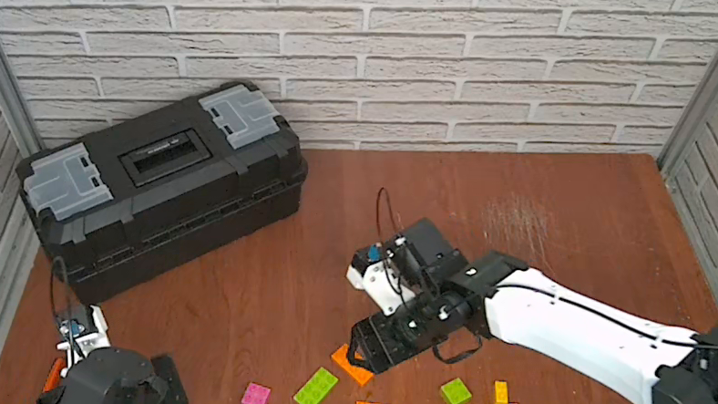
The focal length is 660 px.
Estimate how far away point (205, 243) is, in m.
0.995
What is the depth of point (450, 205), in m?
1.169
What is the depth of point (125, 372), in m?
0.550
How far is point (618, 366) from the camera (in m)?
0.530
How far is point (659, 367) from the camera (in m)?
0.500
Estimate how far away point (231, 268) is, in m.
1.079
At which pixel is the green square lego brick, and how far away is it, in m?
(456, 394), 0.927 m
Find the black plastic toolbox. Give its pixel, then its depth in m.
(117, 222), 0.926 m
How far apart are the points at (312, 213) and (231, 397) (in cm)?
36.0
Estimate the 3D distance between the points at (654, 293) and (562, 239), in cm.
16.3
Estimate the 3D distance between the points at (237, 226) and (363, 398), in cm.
31.6
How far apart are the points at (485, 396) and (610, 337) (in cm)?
42.4
